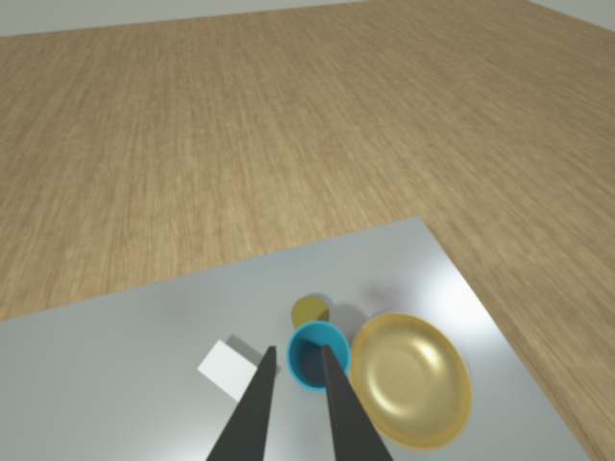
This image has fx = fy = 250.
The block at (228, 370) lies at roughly 13.0 inches from the camera.
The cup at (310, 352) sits 14.3 inches from the camera.
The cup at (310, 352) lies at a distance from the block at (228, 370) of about 4.5 inches.
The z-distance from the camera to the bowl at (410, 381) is 13.5 inches.
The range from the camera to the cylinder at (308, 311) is 14.9 inches.
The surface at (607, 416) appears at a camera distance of 34.9 inches.
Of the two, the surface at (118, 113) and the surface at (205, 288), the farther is the surface at (118, 113).
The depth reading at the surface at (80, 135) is 73.3 inches.
